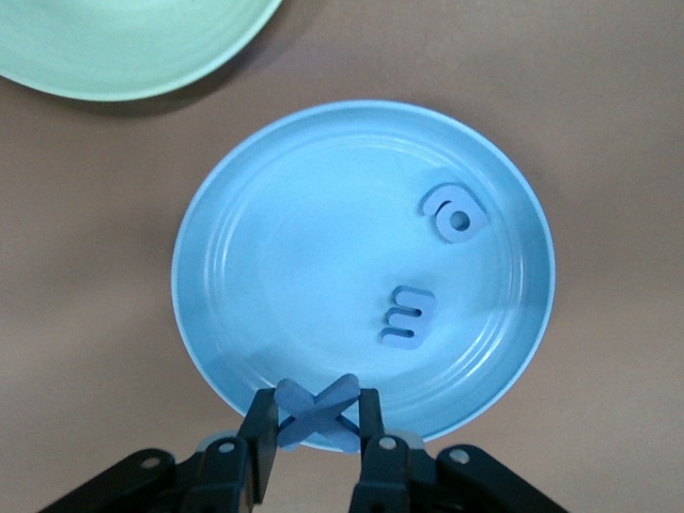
How far into the scene is the surface at (456, 81), counting from the camera (centimeters)? Digits only.
Answer: 20.4
Locate the blue X-shaped letter with one point. If it isn't there, say None.
Answer: (317, 410)
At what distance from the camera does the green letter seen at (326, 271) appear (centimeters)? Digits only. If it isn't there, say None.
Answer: None
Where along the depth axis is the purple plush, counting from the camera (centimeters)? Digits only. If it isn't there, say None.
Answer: None
blue plate visible?
Answer: Yes.
